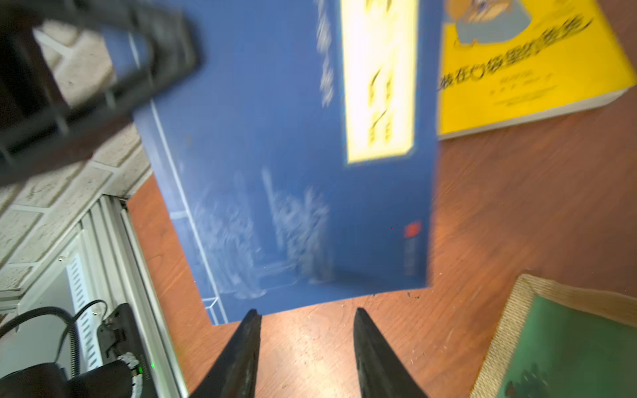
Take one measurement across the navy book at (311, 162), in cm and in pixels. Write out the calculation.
True size ≈ 13.3 cm
Edges: (150, 162), (435, 162)
Apparent size = 435 - 150 = 285 px
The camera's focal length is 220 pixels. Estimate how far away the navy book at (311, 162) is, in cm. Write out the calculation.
Distance from the camera = focal length · true size / apparent size = 220 · 13.3 / 285 = 10.3 cm
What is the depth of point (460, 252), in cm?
22.1
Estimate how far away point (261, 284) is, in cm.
13.7
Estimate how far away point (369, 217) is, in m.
0.115
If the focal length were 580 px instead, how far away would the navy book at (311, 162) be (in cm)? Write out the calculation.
Distance from the camera = focal length · true size / apparent size = 580 · 13.3 / 285 = 27.1 cm
